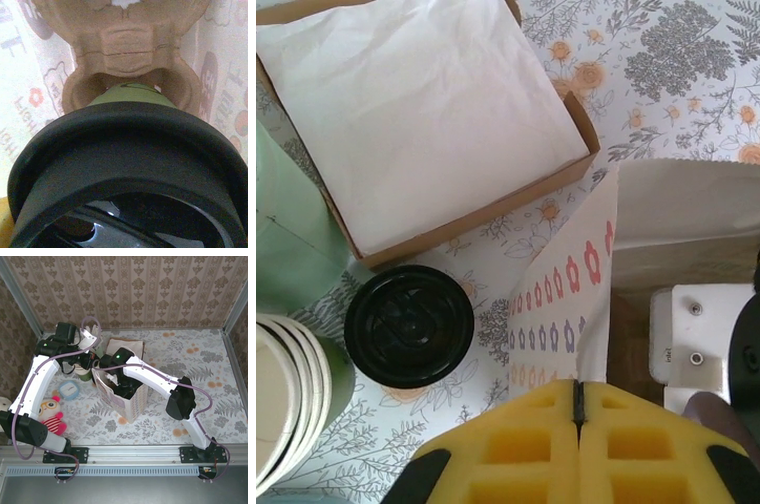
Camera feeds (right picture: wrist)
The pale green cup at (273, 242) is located 20 cm from the end effector's fingertips.
